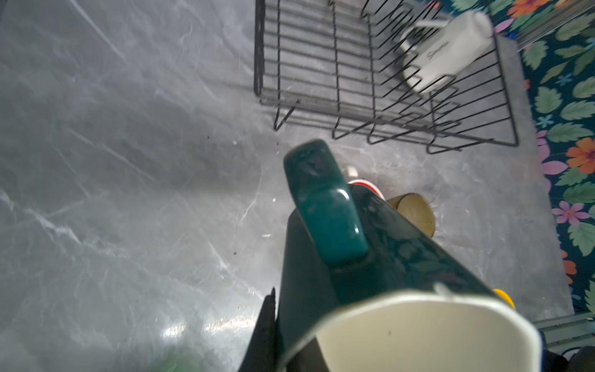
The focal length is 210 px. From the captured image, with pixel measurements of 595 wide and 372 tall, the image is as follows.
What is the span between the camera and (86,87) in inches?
10.99

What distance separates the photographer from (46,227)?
0.24m

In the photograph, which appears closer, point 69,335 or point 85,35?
point 69,335

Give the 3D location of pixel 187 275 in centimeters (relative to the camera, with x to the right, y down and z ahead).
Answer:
(-13.1, 10.9, 27.8)

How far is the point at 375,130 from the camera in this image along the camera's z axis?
1.330 feet

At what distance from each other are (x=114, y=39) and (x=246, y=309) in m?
0.41

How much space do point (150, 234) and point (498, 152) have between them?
29.79 inches

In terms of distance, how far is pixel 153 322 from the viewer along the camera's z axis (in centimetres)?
25.9

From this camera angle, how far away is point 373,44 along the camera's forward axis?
17.48 inches

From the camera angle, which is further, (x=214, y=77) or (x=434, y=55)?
(x=434, y=55)

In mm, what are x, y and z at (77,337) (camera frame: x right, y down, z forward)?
(-238, 160, 237)

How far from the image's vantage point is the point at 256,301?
29.7 cm

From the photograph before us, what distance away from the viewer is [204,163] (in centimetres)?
30.7

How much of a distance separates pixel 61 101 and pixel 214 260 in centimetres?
27.8

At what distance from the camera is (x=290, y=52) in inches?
14.94

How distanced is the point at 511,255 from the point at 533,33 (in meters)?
0.63

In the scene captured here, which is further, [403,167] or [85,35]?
[403,167]

